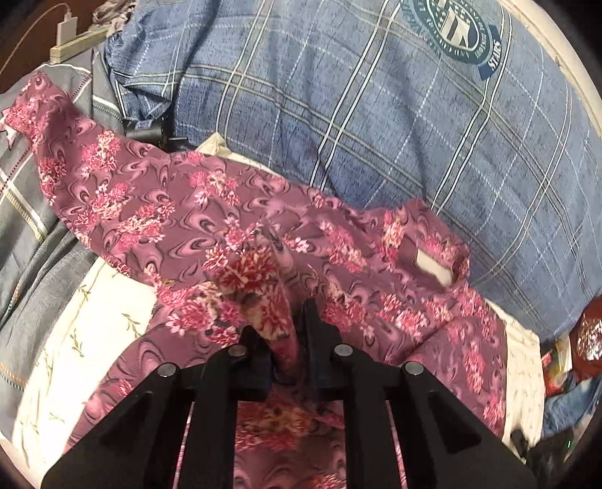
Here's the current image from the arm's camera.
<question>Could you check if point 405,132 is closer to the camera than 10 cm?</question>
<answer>no</answer>
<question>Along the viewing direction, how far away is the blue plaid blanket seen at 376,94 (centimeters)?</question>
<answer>22.8</answer>
